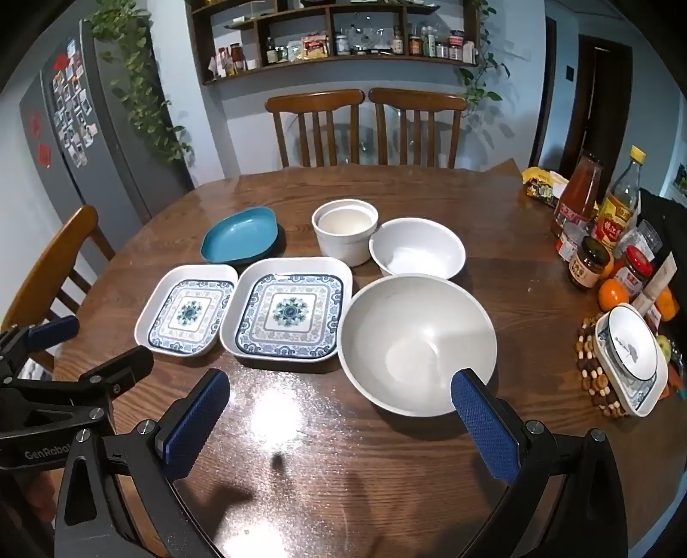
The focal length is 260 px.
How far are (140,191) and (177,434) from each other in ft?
4.367

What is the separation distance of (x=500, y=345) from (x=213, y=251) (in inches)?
16.65

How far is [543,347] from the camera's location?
9.56 inches

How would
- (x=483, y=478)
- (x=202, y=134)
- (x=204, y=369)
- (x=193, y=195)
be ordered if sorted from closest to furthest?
(x=483, y=478)
(x=204, y=369)
(x=193, y=195)
(x=202, y=134)

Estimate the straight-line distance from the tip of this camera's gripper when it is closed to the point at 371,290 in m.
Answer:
0.128

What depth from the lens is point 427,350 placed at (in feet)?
0.827

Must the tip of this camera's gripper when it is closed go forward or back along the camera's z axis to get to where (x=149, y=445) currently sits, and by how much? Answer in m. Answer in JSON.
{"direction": "back", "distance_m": 0.075}

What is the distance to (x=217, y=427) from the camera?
0.218 meters

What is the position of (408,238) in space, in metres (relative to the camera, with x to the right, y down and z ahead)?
(0.089, -0.074, 0.337)

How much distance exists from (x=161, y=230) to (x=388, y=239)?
1.587ft

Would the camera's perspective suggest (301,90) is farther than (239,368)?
Yes

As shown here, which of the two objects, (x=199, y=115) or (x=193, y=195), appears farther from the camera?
(x=199, y=115)

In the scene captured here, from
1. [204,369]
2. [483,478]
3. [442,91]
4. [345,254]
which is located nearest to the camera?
[483,478]

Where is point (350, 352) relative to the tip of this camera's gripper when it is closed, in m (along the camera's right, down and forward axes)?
(0.006, 0.012, 0.091)

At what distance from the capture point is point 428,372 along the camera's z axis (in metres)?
0.238

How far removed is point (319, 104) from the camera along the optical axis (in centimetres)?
91.2

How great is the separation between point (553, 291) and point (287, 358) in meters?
0.367

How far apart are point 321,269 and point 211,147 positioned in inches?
48.07

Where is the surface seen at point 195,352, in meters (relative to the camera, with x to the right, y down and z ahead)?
(-0.172, 0.068, 0.274)

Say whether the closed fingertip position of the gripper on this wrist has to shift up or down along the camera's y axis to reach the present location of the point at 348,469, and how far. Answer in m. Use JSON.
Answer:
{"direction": "down", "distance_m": 0.113}

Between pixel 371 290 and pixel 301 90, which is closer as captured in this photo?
pixel 371 290

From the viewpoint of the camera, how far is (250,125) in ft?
3.756

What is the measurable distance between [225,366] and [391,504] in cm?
21.6

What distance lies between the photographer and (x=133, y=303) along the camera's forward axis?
33.8cm

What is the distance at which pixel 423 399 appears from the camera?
21.8 cm

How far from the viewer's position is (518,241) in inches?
14.33

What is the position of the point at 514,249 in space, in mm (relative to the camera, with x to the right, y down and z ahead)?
(273, -71, 351)
